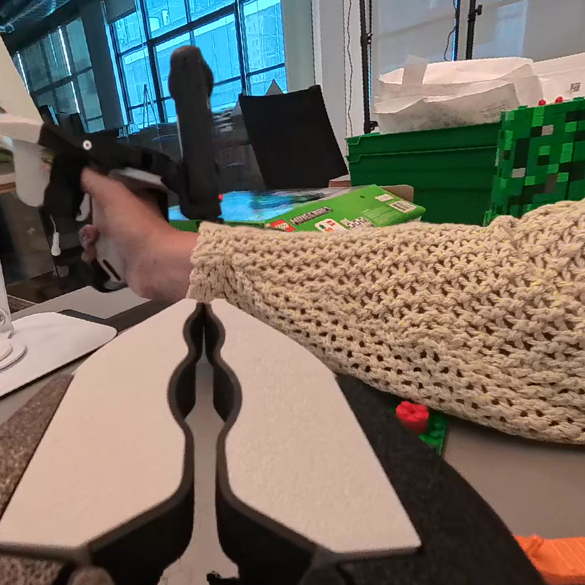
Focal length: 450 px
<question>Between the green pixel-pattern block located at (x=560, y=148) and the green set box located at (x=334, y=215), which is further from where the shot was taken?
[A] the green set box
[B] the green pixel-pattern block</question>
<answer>[A] the green set box</answer>
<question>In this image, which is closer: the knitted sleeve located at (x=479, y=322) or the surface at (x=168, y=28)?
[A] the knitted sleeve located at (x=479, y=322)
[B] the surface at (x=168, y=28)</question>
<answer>[A] the knitted sleeve located at (x=479, y=322)</answer>
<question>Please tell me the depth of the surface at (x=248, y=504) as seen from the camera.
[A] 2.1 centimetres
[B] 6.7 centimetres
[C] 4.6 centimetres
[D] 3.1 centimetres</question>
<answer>[B] 6.7 centimetres</answer>
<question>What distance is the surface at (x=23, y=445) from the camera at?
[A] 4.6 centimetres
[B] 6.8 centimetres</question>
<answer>[B] 6.8 centimetres</answer>
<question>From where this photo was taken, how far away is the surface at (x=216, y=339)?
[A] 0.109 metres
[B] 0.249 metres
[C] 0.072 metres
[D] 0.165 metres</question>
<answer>[A] 0.109 metres</answer>
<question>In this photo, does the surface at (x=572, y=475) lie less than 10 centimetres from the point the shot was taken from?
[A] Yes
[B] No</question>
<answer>[B] No</answer>
